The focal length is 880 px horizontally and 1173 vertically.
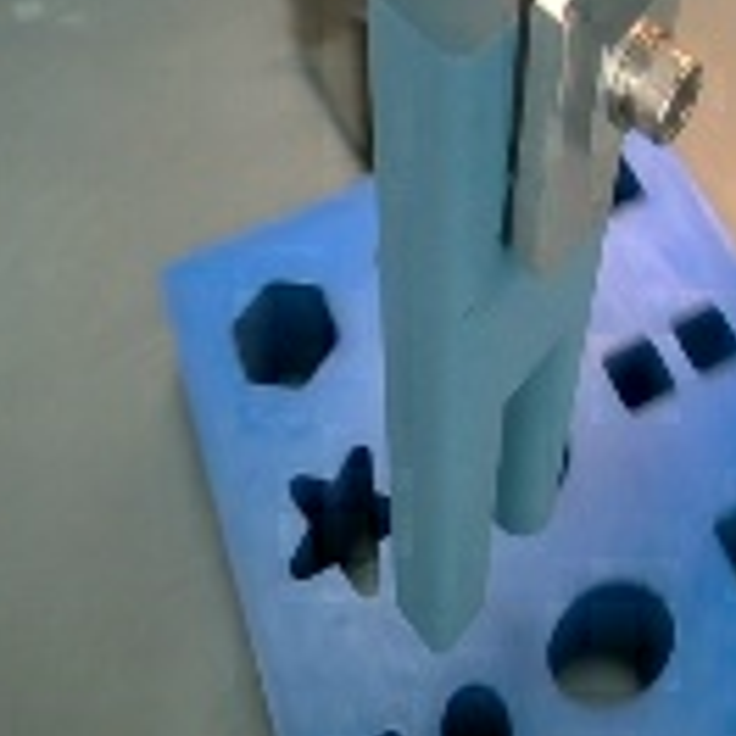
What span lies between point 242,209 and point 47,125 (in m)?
0.122

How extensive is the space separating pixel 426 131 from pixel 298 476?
211 mm

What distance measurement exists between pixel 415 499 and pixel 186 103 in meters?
0.347

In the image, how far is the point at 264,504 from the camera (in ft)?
1.052

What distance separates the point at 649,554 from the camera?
302 mm

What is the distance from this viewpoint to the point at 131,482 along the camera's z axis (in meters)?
0.386

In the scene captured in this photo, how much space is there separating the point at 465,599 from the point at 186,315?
18.3 cm

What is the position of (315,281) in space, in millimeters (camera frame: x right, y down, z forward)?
(-21, -27, 365)

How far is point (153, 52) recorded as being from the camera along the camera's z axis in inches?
20.18

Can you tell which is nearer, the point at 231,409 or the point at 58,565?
the point at 231,409

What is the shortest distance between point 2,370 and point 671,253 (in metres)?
0.304

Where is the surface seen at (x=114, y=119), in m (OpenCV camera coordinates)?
(-0.138, -0.102, 0.489)

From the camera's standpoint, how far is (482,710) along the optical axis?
295 millimetres

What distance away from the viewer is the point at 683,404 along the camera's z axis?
32.8 cm

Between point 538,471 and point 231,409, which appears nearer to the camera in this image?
point 538,471

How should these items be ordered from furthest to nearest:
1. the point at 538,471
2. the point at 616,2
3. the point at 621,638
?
the point at 621,638
the point at 538,471
the point at 616,2

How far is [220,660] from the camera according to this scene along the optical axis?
13.69 inches

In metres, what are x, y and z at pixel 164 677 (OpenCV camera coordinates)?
(-0.078, 0.090, 0.346)

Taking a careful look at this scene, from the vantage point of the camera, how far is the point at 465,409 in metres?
0.168

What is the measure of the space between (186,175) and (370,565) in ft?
0.660

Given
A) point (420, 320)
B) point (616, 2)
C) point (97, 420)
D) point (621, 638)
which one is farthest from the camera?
point (97, 420)

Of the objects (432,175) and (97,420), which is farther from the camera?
(97,420)

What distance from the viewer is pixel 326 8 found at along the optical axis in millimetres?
497
